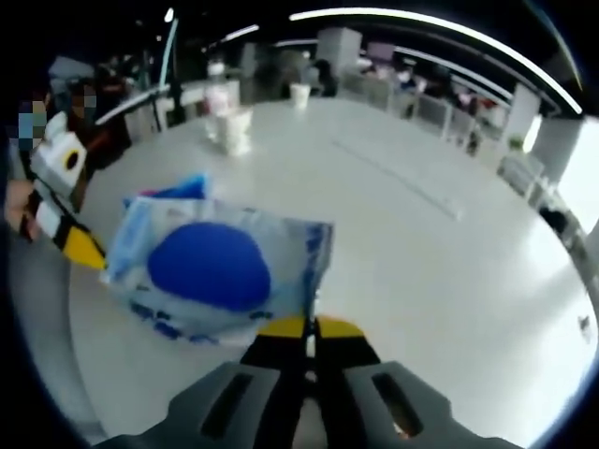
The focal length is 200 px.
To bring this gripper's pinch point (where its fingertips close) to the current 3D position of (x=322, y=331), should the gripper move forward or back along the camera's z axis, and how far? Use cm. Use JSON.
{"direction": "back", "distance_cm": 4.2}

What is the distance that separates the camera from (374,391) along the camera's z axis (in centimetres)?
4.4

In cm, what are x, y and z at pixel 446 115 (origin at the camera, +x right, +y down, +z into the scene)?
(135.0, -109.1, 134.8)

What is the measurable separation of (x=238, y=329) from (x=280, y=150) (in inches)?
12.58

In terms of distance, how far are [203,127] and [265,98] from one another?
172.42 inches

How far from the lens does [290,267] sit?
16.0 cm

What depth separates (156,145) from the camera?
382 mm

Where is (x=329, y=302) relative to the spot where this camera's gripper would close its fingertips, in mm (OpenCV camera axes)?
(8, 11, 39)

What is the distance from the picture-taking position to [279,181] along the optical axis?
0.929ft

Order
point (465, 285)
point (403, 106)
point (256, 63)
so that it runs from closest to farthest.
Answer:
point (465, 285) → point (403, 106) → point (256, 63)

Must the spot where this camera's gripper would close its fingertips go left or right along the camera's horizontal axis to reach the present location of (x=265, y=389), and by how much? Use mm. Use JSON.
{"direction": "left", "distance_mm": 24}

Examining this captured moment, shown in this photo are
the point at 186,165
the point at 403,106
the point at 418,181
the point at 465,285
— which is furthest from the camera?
the point at 403,106

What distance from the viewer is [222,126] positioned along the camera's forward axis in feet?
0.951

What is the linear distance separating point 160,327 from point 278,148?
0.350 m

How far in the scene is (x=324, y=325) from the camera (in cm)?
9.2

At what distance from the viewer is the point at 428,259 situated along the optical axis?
0.208 m

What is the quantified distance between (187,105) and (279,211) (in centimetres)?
190.3

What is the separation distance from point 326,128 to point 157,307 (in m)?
0.506

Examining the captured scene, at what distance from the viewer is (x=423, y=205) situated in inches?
11.12

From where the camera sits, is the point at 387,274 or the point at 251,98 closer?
the point at 387,274

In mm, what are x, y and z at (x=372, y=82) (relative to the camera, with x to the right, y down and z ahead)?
(777, -1730, 1816)

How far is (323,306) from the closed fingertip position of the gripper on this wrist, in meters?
0.039

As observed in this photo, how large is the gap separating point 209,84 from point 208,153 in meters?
0.152

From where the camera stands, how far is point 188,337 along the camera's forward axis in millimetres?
120

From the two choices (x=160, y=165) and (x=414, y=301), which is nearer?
(x=414, y=301)

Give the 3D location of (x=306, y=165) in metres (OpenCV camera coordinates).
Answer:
(-0.002, -0.106, 0.324)
